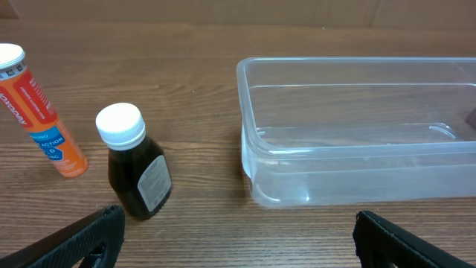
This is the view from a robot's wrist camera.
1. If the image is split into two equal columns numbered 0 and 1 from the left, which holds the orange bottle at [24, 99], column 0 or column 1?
column 0
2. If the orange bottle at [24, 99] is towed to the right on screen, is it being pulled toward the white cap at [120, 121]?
yes
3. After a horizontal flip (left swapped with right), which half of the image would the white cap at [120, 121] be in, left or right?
right
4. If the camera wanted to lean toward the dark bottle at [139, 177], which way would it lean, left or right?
left
